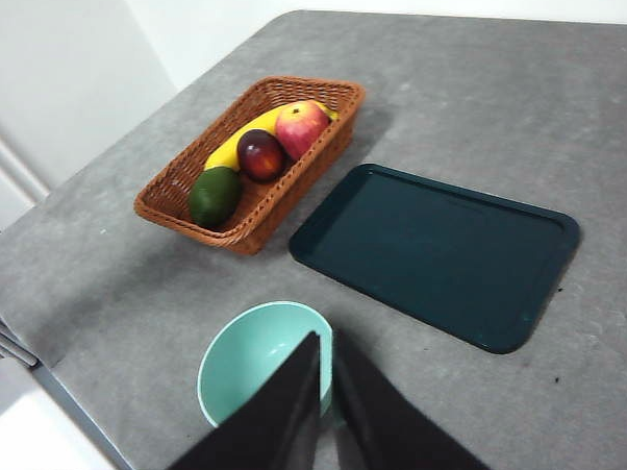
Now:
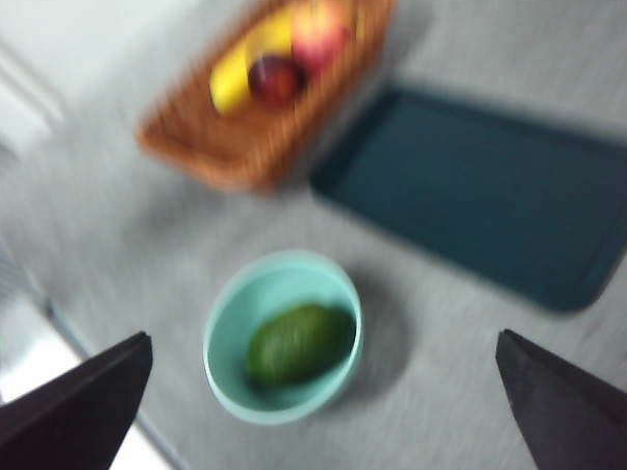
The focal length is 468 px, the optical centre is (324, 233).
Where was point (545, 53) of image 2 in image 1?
[482, 143]
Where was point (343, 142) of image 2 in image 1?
[318, 210]
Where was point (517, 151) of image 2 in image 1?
[462, 220]
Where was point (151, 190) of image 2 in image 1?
[142, 250]
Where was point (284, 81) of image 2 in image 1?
[268, 158]
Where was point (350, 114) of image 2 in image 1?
[324, 186]
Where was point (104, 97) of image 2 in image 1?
[98, 167]
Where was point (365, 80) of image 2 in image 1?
[336, 159]
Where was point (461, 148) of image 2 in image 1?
[418, 216]
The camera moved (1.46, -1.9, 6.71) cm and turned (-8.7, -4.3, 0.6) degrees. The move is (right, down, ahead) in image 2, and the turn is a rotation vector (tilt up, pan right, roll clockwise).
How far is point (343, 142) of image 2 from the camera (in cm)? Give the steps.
Same point in image 1: (318, 210)
Lens distortion: small
With the camera's turn undone = (318, 210) rotated by (8.7, 4.3, -0.6) degrees = (353, 137)
Parallax in x = 353 - 343 = 10 px
Pixels from centre = 353 - 324 = 29 px
Depth = (focal length · move right - pixels from centre · move ahead) / parallax = (468 · 1.46 - 29 · 6.71) / 10 = (683.28 - 194.59) / 10 = 488.69 / 10 = 48.9 cm
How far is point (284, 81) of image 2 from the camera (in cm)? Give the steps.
Same point in image 1: (268, 158)
Lens distortion: small
With the camera's turn undone = (268, 158) rotated by (8.7, 4.3, -0.6) degrees = (301, 84)
Parallax in x = 301 - 284 = 17 px
Pixels from centre = 301 - 324 = -23 px
Depth = (focal length · move right - pixels from centre · move ahead) / parallax = (468 · 1.46 - (-23) · 6.71) / 17 = (683.28 - (-154.33)) / 17 = 837.61 / 17 = 49.3 cm
